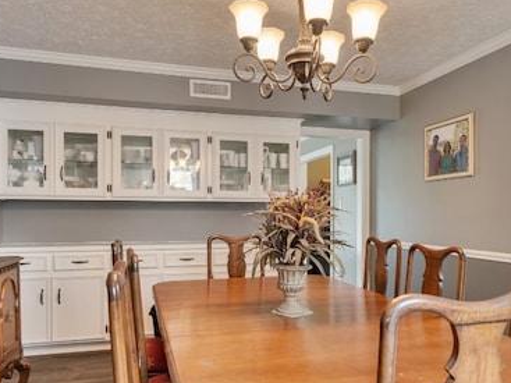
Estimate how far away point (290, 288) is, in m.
1.738
